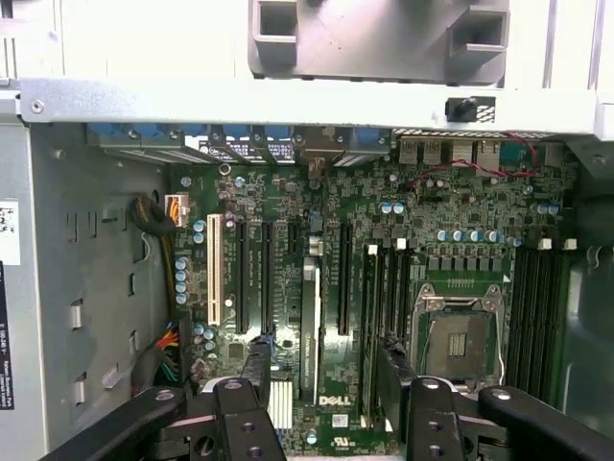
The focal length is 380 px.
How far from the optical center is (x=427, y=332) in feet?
1.010

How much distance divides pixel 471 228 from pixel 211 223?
20.4 centimetres

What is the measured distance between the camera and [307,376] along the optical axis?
310mm

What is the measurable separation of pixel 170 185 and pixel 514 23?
0.307m

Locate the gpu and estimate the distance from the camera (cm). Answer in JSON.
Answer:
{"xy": [310, 330], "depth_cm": 30.2}

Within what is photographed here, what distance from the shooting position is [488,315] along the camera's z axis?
30.7 centimetres

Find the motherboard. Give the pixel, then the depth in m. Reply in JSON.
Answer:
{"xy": [384, 239], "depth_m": 0.284}

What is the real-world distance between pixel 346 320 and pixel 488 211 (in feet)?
0.469

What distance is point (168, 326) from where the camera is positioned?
0.279 metres

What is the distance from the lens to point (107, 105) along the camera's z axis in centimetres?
14.2

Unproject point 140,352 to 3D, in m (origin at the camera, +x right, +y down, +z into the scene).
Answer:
(-0.112, 0.080, 0.255)

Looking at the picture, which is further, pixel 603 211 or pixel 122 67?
pixel 122 67

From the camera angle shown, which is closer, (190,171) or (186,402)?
(186,402)

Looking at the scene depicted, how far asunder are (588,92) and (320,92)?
10.5cm

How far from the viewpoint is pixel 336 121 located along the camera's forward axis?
0.474 ft

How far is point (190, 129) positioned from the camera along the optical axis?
17.5cm

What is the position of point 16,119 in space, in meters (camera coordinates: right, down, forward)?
(-0.112, -0.044, 0.144)

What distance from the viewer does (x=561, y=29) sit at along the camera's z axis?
306mm

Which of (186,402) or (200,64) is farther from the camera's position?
(200,64)
